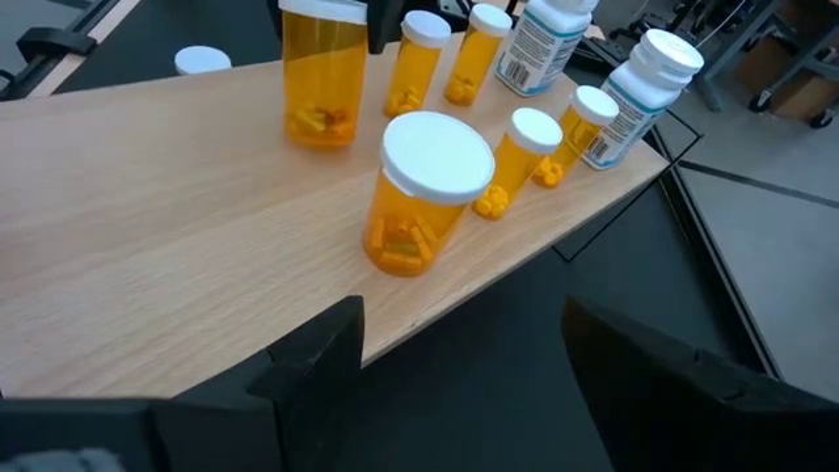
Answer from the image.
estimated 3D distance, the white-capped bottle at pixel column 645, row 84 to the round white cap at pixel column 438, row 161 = 0.17 m
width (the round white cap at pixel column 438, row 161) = 0.04 m
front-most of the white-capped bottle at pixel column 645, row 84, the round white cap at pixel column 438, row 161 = the round white cap
